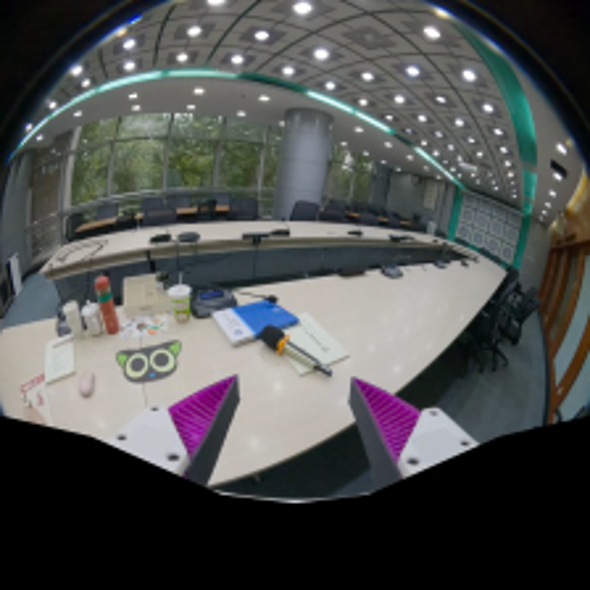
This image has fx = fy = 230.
Q1. If you stretched a string from point column 362, row 130 straight to the long pale bench at pixel column 370, row 330, how long would it be? [cm]
A1. 541.4

Q2. Point column 420, row 235 is further than the long pale bench at pixel column 370, row 330 by how much? [cm]
A2. 360.8

Q3. what is distance of point column 441, row 241 to the camera
[cm]
A3. 471.6

